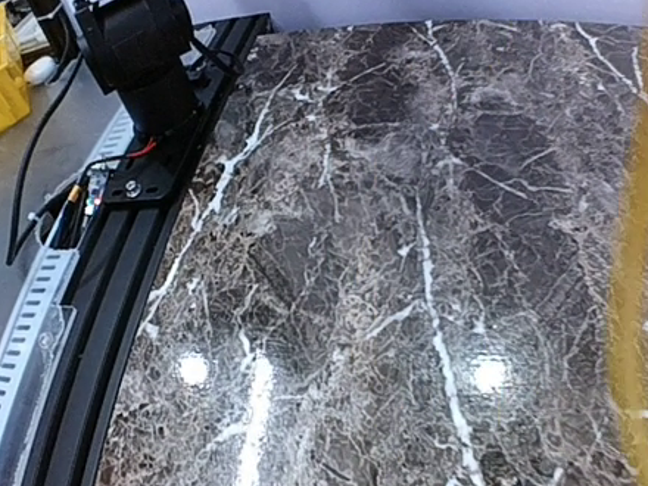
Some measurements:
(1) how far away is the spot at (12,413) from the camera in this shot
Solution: It's 29.2 centimetres away.
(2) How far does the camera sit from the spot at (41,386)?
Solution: I'd estimate 30.0 centimetres.
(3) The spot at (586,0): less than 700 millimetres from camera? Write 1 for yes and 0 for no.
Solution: 1
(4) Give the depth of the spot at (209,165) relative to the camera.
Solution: It's about 40.8 centimetres away.
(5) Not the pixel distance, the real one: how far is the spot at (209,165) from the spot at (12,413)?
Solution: Roughly 24.6 centimetres.
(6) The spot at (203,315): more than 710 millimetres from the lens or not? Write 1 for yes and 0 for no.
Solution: 0
